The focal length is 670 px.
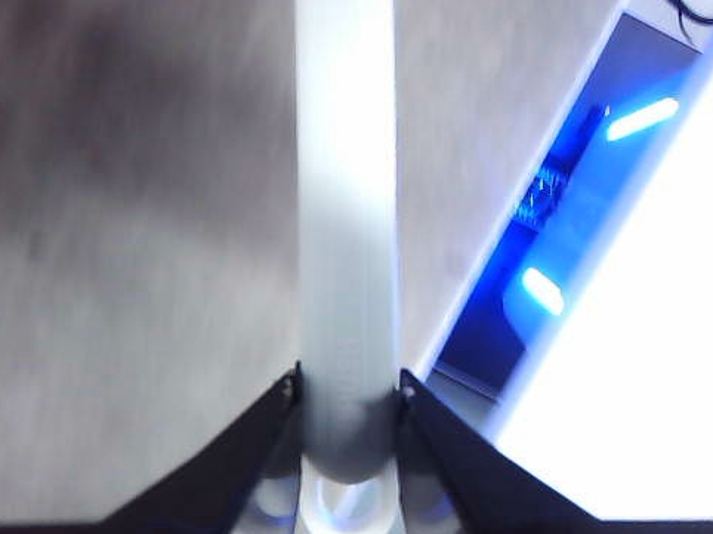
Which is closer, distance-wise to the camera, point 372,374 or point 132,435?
point 372,374

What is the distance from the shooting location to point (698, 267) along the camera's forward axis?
0.274 meters

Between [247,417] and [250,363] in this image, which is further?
[250,363]

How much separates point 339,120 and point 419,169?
13.9 cm

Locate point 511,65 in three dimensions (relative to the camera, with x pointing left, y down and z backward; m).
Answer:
(-0.056, -0.073, -0.242)

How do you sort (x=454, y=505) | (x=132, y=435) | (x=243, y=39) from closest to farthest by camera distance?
(x=454, y=505) < (x=243, y=39) < (x=132, y=435)

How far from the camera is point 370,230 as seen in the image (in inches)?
4.45

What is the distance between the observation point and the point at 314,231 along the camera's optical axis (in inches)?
4.48

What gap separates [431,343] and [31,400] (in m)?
0.155

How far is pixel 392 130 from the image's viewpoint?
0.377ft

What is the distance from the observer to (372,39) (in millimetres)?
111

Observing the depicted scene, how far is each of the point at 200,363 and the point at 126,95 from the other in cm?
10.3

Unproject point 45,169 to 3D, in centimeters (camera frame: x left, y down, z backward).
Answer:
(11.4, -3.6, -24.5)

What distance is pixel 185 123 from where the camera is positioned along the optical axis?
24.4 cm

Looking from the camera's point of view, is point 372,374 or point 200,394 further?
point 200,394

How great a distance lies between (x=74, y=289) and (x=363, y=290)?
175 mm

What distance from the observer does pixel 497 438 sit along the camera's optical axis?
28.4 centimetres

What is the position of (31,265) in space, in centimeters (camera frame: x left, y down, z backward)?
(12.1, -0.1, -25.0)

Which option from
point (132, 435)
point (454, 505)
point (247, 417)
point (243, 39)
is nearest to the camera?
point (454, 505)

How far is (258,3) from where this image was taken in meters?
0.238

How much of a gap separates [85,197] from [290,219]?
76 mm

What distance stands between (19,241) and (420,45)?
0.539 feet

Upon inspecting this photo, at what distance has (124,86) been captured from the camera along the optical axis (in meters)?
0.242
